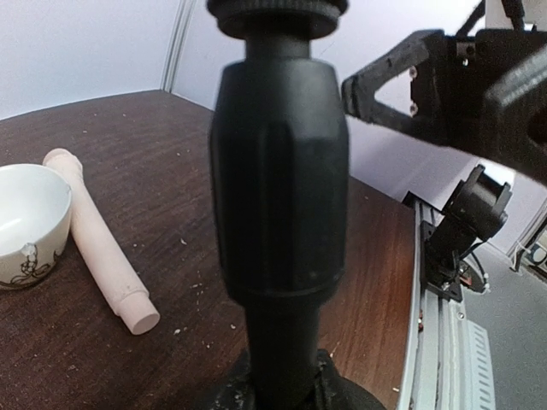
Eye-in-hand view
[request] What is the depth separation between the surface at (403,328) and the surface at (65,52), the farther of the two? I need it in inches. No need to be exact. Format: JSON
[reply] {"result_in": 5}
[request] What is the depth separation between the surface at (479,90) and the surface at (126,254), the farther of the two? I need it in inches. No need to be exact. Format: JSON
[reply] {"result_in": 5}
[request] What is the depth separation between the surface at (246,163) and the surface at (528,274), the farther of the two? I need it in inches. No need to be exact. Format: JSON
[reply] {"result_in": 18}
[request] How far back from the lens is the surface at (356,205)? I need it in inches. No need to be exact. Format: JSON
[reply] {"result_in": 19}
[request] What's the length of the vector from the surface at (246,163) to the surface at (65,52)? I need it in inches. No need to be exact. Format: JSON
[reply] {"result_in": 26}
